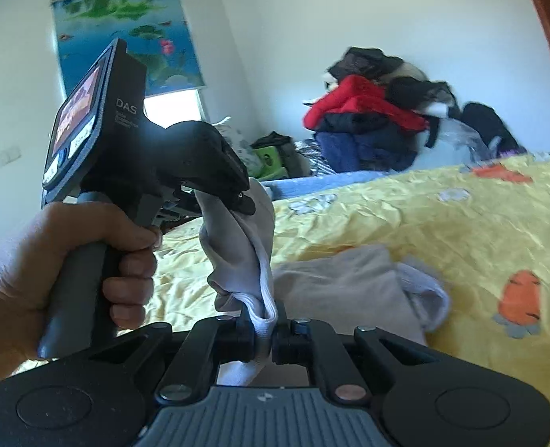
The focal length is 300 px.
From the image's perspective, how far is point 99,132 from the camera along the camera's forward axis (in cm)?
12.0

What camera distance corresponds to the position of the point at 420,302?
0.691 ft

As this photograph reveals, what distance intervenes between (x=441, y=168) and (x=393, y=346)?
0.638 m

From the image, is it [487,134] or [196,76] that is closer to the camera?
[487,134]

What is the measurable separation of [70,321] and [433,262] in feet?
1.057

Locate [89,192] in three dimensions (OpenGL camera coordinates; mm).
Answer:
(-106, 19, -146)

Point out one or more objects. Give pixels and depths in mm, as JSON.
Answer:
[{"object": "small pale grey-white garment", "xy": [352, 288], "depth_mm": 268}, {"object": "yellow carrot-print bedspread", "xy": [468, 224], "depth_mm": 340}]

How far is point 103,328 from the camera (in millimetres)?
123

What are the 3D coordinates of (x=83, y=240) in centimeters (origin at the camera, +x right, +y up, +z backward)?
(-9.4, -0.8, -12.5)

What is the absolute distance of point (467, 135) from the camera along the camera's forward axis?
49.16 inches

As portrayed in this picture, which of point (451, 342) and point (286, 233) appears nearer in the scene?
point (451, 342)

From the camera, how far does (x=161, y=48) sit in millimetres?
2041

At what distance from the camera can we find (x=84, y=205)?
0.414ft

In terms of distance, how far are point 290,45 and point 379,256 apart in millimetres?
2414

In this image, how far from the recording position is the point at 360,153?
138.0 centimetres

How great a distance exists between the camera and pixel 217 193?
215 mm

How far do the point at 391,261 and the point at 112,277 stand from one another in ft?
0.863

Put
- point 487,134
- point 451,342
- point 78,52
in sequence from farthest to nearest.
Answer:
point 78,52, point 487,134, point 451,342
